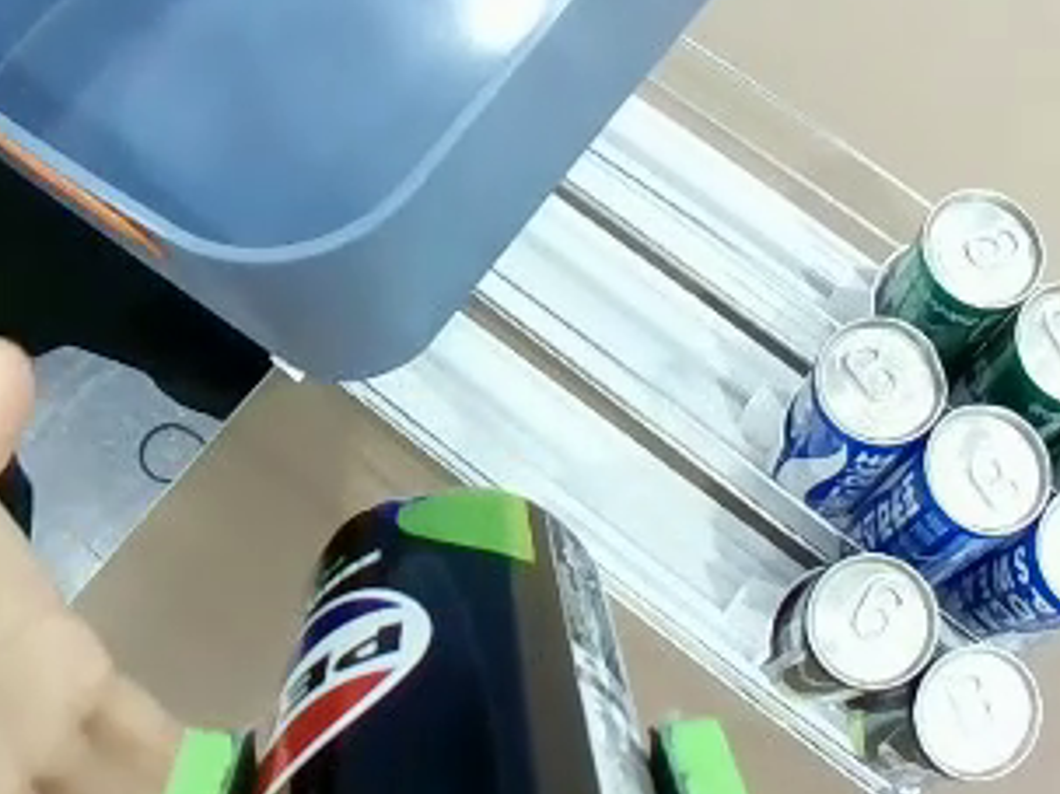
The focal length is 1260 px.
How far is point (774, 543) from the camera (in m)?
0.587
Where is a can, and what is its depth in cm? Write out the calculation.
Position in the image: (869, 400)
Endpoints: (808, 377), (906, 450)
Size in pixels = √((906 - 808)² + (450 - 377)²) = 122 px
Actual size ≈ 4.7 cm
Depth = focal length · actual size / size in pixels = 1260 · 4.7 / 122 = 48.5 cm
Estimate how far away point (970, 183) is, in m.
0.632
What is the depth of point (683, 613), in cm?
57.6
